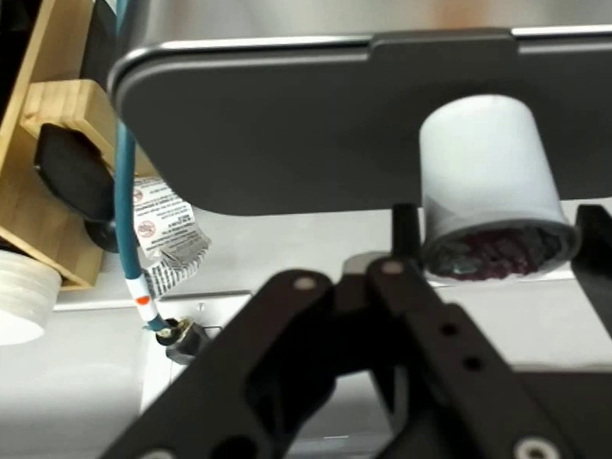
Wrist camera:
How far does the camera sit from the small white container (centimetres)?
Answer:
Approximately 16.0 cm.
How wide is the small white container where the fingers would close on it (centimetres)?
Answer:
Approximately 3.8 cm.
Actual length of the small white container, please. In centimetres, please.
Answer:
Approximately 5.6 cm.
